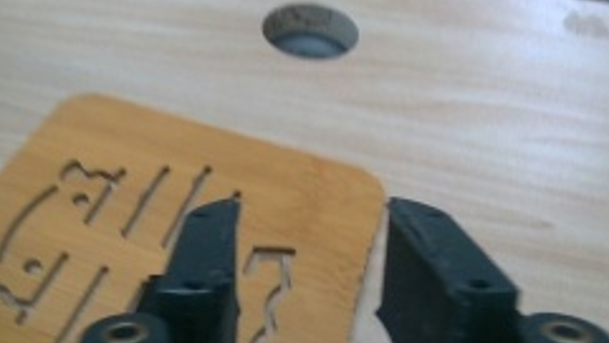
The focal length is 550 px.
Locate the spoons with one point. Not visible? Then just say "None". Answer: None
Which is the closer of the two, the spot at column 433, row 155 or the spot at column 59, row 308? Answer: the spot at column 59, row 308
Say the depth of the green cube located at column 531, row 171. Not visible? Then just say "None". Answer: None
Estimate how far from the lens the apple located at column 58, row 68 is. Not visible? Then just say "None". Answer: None
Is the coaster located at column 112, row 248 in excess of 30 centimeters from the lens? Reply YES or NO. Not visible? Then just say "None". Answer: NO
